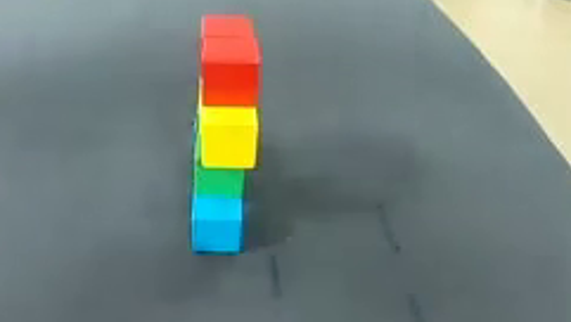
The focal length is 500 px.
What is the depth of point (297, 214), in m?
0.341
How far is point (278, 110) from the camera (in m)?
0.434
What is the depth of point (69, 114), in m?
0.423
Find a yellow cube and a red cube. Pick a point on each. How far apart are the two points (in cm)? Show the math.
Yellow cube: at (228, 129), depth ≈ 26.6 cm
Red cube: at (228, 58), depth ≈ 25.9 cm
Gap across the image ≈ 3.8 cm
Depth gap = 26.6 − 25.9 = 0.7 cm
Straight-line distance = √(gap across the image² + depth gap²) = √(3.8² + 0.7²) = 3.9 cm
